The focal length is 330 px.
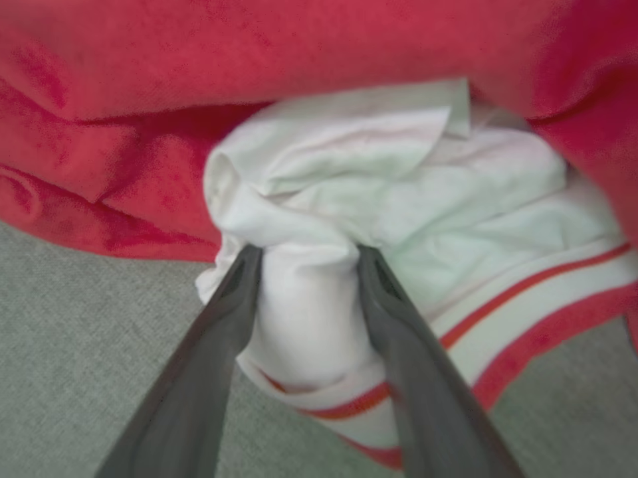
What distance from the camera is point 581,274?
10.4cm

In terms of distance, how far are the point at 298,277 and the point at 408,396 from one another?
39mm

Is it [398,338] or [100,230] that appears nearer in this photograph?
[398,338]

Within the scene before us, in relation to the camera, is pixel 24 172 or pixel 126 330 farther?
pixel 126 330

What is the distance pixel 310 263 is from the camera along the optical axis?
0.295 feet

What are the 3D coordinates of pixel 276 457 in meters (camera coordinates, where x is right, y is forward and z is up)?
(-0.014, 0.108, -0.074)

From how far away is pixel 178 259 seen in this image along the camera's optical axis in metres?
0.107

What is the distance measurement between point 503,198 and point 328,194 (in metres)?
0.052

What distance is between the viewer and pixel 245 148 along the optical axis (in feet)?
0.293

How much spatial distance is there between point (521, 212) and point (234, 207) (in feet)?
0.281

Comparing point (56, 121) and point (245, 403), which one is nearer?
point (56, 121)

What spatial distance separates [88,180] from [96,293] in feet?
0.140

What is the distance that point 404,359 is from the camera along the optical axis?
0.071 m

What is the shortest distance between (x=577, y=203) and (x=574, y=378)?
6.5 centimetres

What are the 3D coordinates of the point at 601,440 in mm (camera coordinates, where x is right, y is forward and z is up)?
(102, 116, -73)

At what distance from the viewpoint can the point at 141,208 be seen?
0.095 metres

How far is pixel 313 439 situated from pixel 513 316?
76 millimetres

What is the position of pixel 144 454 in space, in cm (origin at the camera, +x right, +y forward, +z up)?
(-3.0, 5.4, -3.7)

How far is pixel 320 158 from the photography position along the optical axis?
0.088 metres

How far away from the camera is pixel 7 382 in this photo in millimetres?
106

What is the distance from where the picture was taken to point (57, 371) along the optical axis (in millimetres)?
106
